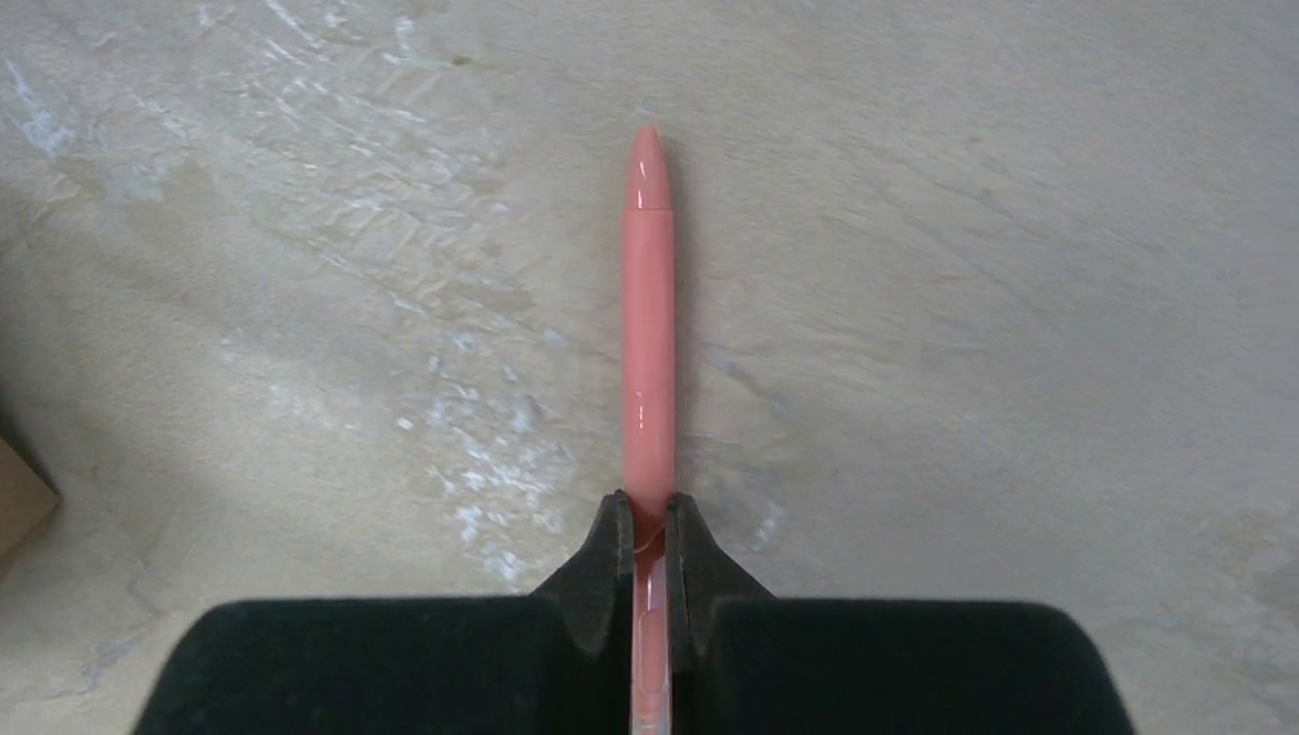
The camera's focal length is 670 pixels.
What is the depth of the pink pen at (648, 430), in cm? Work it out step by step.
Actual size ≈ 1.1 cm
Opposite edges: (622, 430), (673, 430)
Apparent size = 673 − 622 = 51 px
Depth = focal length × actual size ÷ apparent size = 670 × 1.1 ÷ 51 = 14.5 cm
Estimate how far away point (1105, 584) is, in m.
0.165
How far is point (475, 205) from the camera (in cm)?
14.6
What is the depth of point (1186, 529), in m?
0.162
